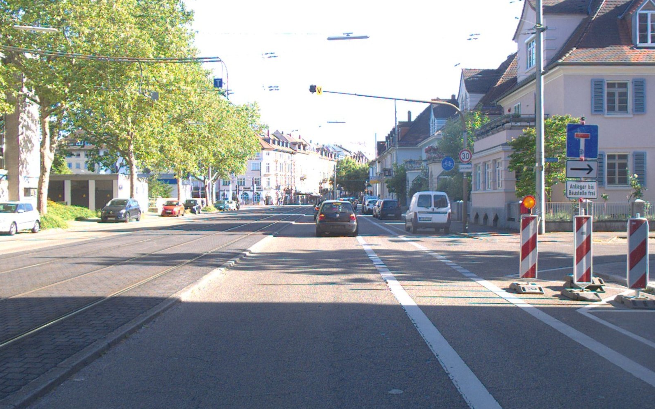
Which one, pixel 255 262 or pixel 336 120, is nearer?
pixel 255 262

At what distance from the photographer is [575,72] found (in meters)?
29.2

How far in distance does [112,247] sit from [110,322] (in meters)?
12.4

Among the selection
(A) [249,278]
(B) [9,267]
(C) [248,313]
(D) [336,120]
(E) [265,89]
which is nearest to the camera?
(C) [248,313]

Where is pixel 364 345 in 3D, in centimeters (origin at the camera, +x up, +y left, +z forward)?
(-142, -39, 697)

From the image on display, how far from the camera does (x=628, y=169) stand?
2841 cm

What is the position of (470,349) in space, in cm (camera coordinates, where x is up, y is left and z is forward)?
(-143, -147, 684)

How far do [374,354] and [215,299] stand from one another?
3.94 m

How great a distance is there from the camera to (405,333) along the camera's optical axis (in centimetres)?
765

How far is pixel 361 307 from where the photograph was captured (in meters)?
9.39

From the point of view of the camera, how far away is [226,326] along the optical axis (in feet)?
26.1

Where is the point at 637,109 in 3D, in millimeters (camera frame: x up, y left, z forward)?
(4035, -13852, 29215)

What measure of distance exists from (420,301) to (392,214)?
38177mm

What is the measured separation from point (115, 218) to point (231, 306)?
131 ft

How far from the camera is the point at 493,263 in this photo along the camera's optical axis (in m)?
15.7

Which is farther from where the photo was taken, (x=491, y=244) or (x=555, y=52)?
(x=555, y=52)

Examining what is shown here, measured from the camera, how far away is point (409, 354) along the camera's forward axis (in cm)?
660

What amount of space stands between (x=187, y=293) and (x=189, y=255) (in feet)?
22.1

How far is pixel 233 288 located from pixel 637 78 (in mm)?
24633

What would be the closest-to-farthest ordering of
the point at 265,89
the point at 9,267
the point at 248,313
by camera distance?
the point at 248,313, the point at 9,267, the point at 265,89

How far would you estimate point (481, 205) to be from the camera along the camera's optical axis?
36.0m

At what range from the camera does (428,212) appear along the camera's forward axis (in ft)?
93.8

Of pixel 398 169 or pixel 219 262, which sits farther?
pixel 398 169
